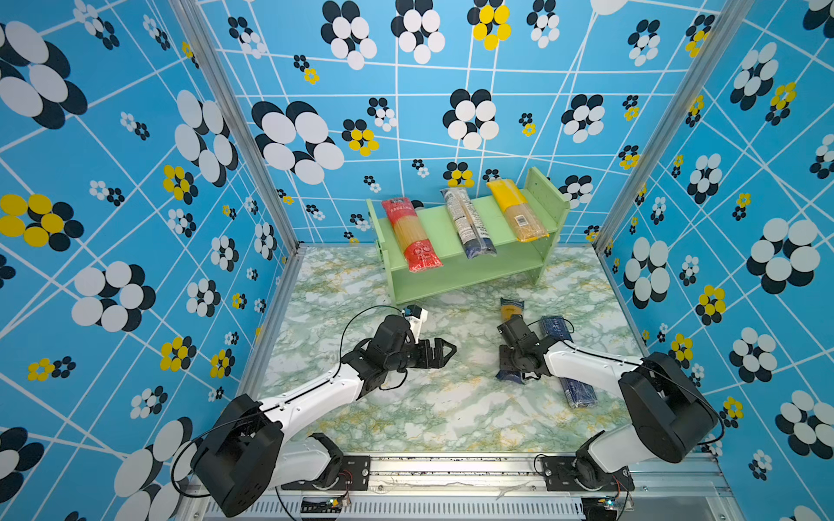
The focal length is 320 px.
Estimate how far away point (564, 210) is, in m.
0.840
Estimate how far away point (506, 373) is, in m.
0.865
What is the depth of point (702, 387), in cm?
81.0
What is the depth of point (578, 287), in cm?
109.6
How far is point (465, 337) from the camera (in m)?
0.984
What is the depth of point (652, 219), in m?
0.982
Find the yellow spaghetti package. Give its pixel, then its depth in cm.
(527, 227), 84.5 cm
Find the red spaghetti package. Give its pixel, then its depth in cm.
(419, 254), 76.9 cm
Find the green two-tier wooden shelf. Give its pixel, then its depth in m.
(519, 263), 0.991 m
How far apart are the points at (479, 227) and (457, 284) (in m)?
0.194
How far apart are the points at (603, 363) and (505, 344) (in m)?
0.256
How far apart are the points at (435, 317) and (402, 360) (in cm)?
34.0
